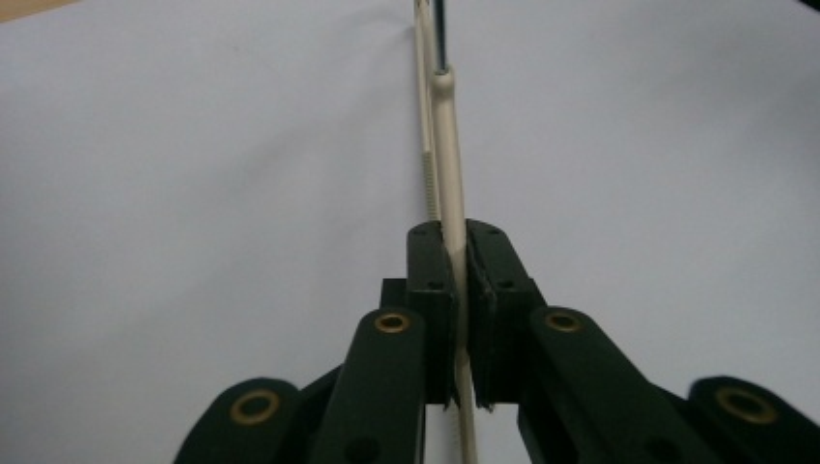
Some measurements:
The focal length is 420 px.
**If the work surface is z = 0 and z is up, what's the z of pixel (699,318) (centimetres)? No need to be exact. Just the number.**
0

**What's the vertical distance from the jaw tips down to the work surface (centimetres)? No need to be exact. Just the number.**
9

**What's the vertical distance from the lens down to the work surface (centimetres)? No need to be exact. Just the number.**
20

